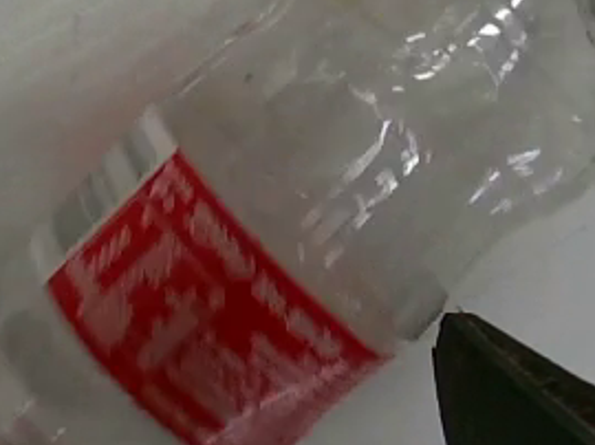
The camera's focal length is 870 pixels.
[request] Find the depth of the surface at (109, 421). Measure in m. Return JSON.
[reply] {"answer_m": 0.134}
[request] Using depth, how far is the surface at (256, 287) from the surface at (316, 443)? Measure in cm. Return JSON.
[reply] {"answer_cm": 9.8}
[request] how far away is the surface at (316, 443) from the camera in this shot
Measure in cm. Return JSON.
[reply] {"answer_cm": 21.0}
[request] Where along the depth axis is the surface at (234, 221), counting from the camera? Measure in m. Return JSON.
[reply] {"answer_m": 0.124}
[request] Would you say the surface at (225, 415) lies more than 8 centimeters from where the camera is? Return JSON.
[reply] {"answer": true}
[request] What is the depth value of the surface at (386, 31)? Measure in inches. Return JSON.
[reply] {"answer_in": 5.2}
